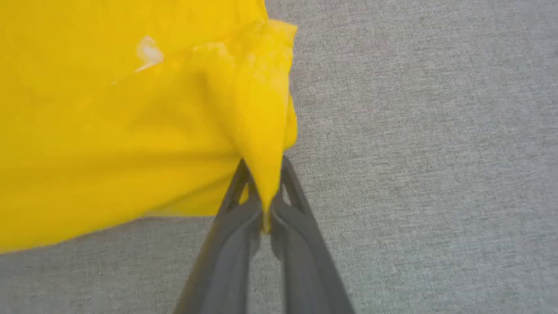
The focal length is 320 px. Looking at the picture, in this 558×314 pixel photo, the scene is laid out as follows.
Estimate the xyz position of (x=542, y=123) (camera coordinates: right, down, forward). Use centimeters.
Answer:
(12.6, -1.6, 16.1)

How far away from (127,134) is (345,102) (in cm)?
10.3

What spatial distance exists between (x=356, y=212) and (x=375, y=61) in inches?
3.05

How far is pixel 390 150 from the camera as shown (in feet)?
0.506

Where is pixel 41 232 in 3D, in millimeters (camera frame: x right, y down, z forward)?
(-106, 34, 137)

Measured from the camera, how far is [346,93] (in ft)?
0.529

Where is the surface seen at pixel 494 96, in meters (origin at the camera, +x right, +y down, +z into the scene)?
(0.106, -0.030, 0.164)

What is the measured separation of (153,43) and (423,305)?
17.8 cm

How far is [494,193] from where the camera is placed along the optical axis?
0.152m

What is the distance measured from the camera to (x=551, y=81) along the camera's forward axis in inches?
6.58

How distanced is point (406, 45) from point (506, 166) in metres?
0.074

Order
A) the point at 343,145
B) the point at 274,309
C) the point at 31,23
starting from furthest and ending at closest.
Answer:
the point at 31,23
the point at 343,145
the point at 274,309

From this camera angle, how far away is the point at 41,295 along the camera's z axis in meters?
0.138

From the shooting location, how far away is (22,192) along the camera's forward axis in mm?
140

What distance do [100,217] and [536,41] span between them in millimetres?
234

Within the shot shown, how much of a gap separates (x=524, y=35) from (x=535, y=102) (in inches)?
1.53

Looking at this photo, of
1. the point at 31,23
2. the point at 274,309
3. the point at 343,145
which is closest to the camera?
the point at 274,309

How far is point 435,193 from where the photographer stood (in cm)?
15.0

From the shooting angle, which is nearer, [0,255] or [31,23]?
[0,255]

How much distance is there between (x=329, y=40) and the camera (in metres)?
0.170

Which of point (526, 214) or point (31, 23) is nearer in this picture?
point (526, 214)

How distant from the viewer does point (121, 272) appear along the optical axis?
0.140 meters
